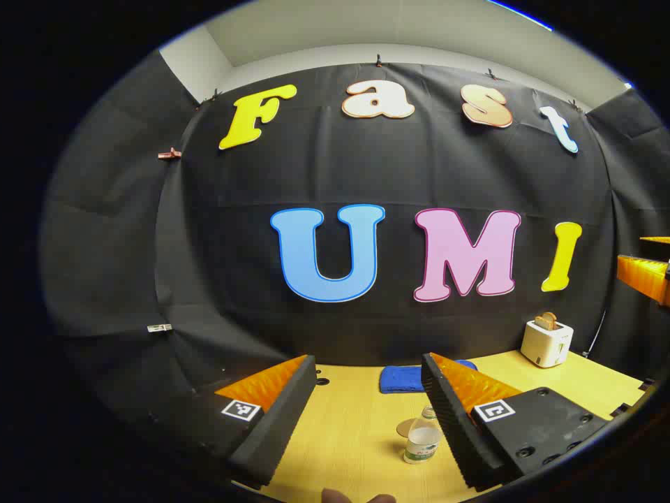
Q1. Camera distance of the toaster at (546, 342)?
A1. about 0.415 m

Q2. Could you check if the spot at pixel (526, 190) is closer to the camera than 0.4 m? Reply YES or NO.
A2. NO

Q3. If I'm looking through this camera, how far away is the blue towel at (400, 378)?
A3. about 0.566 m

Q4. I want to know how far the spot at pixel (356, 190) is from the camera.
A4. about 0.601 m

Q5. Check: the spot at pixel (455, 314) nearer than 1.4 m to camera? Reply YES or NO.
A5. YES

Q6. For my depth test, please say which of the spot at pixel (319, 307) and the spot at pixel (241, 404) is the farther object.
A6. the spot at pixel (319, 307)

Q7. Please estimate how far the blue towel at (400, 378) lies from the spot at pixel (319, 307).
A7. about 0.361 m

